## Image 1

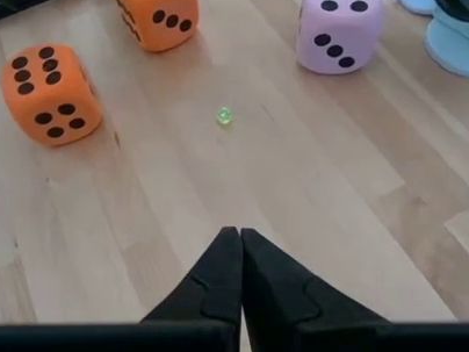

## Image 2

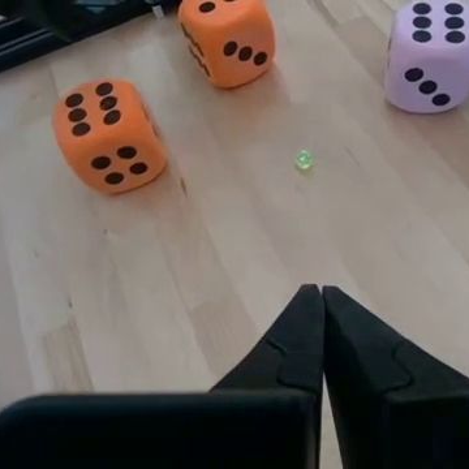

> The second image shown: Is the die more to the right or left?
Left
